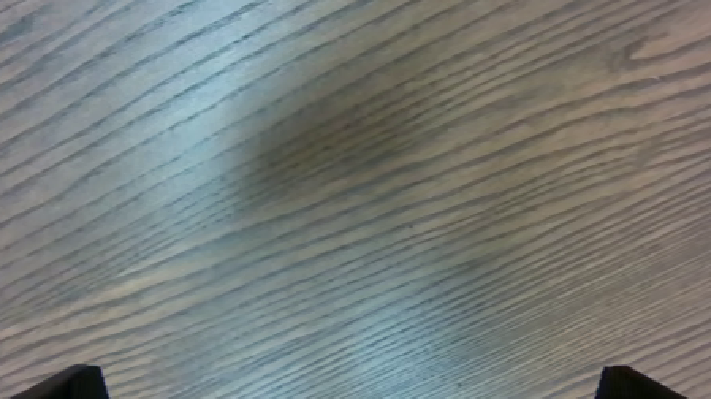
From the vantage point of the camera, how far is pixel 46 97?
0.723ft

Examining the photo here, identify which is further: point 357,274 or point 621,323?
point 621,323

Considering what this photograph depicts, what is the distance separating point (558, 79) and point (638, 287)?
126 millimetres

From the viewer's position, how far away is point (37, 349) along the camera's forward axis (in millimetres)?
251

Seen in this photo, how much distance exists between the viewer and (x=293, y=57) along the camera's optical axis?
228 mm

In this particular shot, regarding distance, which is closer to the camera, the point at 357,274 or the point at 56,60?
the point at 56,60

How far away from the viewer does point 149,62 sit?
0.222 meters

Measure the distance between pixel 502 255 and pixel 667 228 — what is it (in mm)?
91

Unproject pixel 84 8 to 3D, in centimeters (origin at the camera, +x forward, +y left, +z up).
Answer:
(21.3, 11.4, 8.0)

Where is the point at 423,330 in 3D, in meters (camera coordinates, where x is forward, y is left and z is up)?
(0.274, -0.036, -0.070)

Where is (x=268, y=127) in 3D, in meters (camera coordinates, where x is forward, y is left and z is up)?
(0.235, 0.040, 0.033)

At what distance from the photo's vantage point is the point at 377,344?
0.895 feet

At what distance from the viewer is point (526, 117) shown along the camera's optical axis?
9.78 inches

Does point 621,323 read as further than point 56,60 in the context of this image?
Yes

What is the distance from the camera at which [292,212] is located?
24.8 cm

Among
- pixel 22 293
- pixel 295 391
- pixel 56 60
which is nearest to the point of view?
pixel 56 60

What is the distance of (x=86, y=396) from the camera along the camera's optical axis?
0.284 feet

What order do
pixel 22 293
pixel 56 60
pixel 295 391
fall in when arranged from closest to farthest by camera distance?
pixel 56 60 < pixel 22 293 < pixel 295 391

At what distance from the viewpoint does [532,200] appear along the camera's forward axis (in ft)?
0.855

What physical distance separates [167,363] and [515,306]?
18.6cm

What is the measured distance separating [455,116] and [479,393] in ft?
0.515

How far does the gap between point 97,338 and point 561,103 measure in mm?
256

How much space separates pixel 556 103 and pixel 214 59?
6.32 inches
